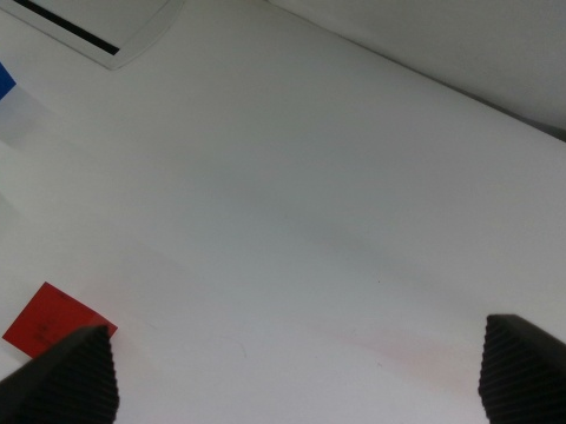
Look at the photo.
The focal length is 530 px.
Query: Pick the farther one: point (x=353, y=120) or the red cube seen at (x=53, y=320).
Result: Probably point (x=353, y=120).
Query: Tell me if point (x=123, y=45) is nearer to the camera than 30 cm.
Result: no
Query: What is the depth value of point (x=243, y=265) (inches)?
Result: Close to 18.0 in.
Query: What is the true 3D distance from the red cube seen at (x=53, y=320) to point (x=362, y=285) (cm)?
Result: approx 24.0 cm
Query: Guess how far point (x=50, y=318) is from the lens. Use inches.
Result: Depth: 15.2 in.
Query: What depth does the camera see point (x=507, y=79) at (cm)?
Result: Depth: 51.2 cm.
